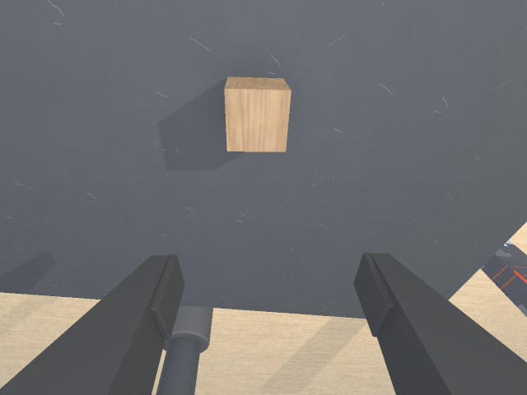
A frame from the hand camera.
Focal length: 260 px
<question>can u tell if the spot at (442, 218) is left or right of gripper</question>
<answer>My answer: right.</answer>
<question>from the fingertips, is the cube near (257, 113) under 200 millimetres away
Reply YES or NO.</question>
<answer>YES</answer>
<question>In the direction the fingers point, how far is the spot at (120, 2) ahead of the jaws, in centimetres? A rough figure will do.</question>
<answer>The spot at (120, 2): 20 centimetres.</answer>
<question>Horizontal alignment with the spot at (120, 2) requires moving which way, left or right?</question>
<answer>The spot at (120, 2)? left.</answer>
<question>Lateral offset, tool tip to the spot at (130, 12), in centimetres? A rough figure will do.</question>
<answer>11 centimetres to the left, approximately.</answer>
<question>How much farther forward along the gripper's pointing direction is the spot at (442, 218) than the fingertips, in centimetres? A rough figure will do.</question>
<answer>22 centimetres from the fingertips.</answer>
